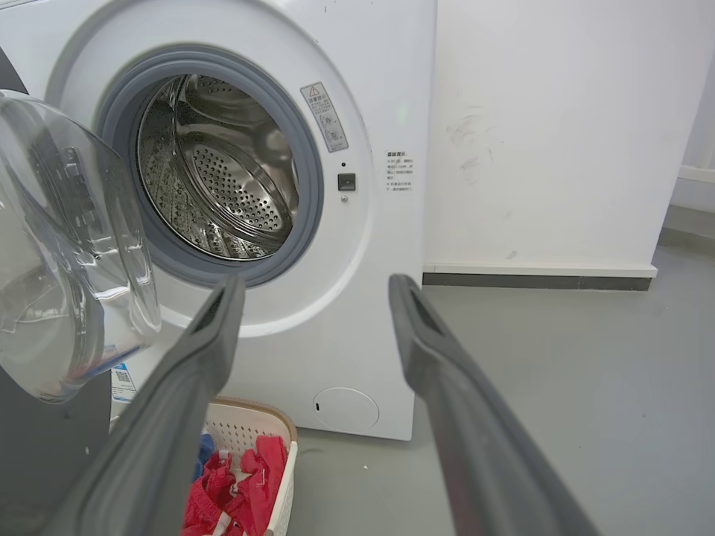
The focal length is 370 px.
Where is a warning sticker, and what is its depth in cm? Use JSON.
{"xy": [314, 91], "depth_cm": 42.7}
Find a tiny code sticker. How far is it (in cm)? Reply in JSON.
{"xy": [122, 385], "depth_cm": 72.8}
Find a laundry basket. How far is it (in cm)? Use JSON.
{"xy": [241, 419], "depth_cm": 59.4}
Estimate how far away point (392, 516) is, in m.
0.550
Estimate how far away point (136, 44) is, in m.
0.448
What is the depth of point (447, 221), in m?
1.034
